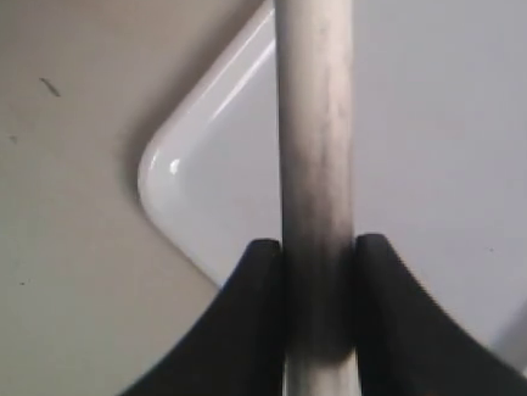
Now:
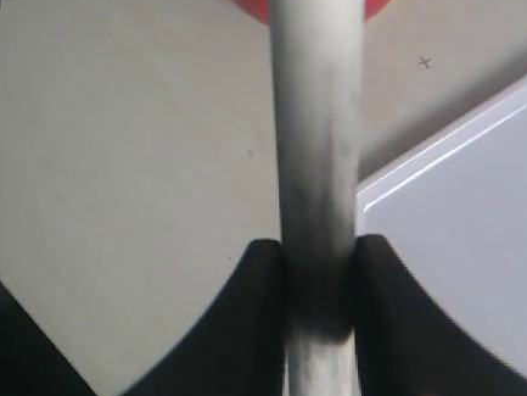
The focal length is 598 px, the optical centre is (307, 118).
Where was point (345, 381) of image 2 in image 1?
moved
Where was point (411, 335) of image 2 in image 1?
on the gripper
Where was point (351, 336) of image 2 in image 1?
moved
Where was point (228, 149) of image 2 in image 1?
out of view
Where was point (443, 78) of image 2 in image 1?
out of view
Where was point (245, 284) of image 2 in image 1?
on the gripper
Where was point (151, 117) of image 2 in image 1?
out of view
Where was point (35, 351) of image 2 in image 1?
out of view
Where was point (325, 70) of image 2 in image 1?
moved
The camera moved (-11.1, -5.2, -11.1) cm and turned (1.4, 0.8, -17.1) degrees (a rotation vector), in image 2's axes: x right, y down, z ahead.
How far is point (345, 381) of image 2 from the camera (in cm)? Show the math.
In image 1: it moved, so can't triangulate
Depth ≈ 12.0 cm
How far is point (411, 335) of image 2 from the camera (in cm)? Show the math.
In image 1: it moves with the camera, so can't triangulate
Depth ≈ 8.1 cm
